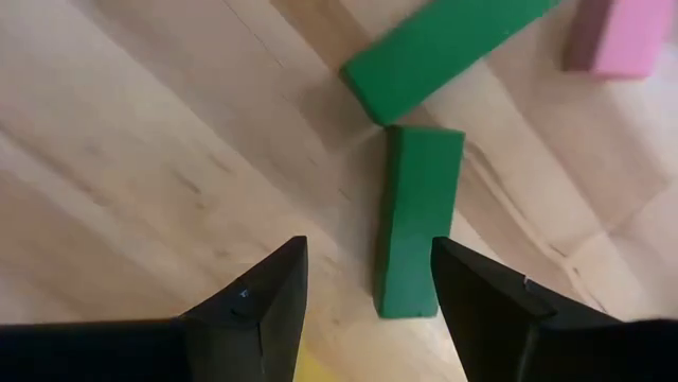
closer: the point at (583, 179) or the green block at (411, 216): green block at (411, 216)
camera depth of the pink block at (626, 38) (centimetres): 13.5
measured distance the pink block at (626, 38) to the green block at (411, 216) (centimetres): 11.0
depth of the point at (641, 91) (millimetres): 155
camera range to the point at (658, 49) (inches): 5.8
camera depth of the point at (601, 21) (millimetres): 131
